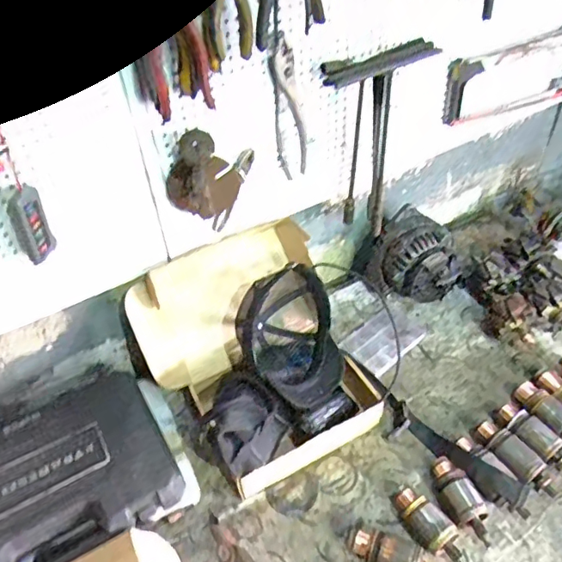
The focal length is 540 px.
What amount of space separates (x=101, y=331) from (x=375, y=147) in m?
0.582

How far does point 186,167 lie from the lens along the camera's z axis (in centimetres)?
75.6

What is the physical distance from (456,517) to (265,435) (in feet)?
1.012

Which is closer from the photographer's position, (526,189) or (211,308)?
(211,308)

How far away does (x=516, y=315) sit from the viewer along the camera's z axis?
1.013 metres

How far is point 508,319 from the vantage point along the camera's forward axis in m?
1.016

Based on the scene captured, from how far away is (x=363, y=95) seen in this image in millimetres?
858

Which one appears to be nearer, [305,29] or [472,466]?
[305,29]

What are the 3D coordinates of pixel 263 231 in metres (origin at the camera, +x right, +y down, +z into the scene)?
(-0.033, -0.091, 0.998)

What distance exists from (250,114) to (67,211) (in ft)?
0.995

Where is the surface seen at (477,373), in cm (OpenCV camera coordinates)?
(37.0, 17.4, 101.8)

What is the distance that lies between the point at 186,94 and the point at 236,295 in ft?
1.240

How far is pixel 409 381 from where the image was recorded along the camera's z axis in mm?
1008

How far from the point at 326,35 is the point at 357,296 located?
539 mm

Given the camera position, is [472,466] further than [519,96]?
No

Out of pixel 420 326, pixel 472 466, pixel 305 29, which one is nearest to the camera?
pixel 305 29

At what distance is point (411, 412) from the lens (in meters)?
0.951

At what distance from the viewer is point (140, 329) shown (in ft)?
2.885

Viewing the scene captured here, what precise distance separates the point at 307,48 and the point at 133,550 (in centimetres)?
74.0

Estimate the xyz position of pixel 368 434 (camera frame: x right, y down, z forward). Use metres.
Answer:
(0.147, 0.258, 0.909)

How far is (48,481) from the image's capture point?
0.817m

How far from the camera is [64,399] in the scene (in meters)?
0.900

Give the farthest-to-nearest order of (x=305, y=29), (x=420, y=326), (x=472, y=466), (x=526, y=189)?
1. (x=526, y=189)
2. (x=420, y=326)
3. (x=472, y=466)
4. (x=305, y=29)
